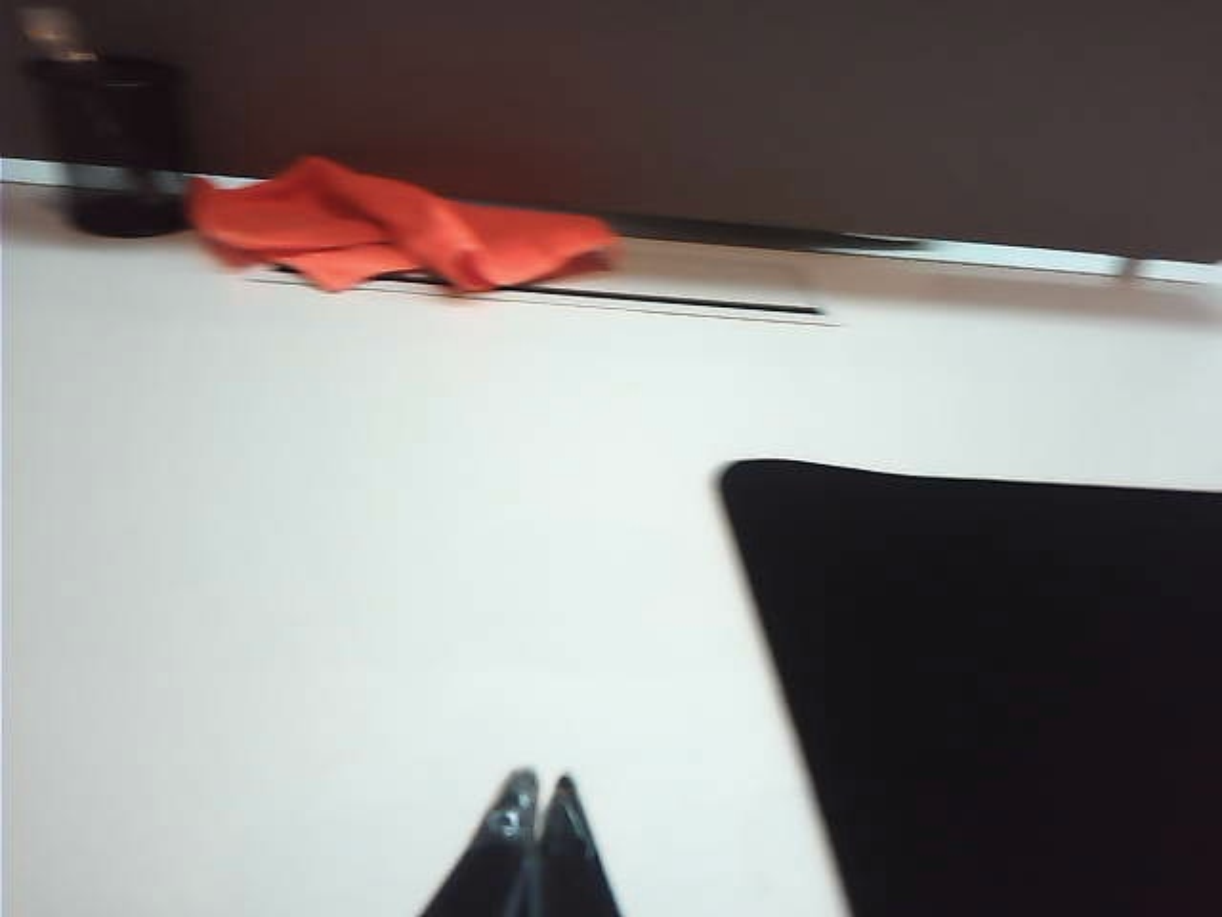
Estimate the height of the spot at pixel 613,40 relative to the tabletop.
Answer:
5.8 inches
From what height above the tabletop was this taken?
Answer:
8.9 inches
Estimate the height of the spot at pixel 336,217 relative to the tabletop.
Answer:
0.6 inches
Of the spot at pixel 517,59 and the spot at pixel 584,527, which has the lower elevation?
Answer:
The spot at pixel 584,527
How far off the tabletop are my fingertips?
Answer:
5.6 inches
